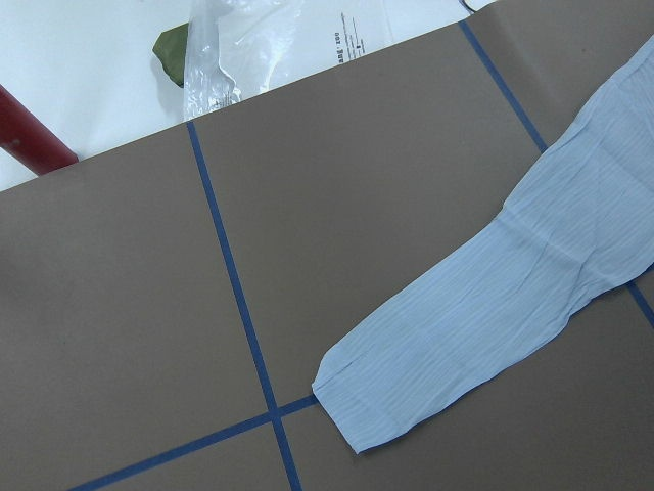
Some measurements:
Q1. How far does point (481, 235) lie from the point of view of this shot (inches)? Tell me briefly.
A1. The distance between the lens and point (481, 235) is 21 inches.

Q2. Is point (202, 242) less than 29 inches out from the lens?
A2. Yes

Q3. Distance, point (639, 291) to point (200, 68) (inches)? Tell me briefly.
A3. The distance separating point (639, 291) and point (200, 68) is roughly 27 inches.

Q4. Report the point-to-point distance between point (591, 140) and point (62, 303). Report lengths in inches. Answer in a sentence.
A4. A string stretched from point (591, 140) to point (62, 303) would measure 26 inches.

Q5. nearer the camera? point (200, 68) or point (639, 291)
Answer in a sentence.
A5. In this photo, of point (200, 68) and point (639, 291), the one closer to the camera is point (639, 291).

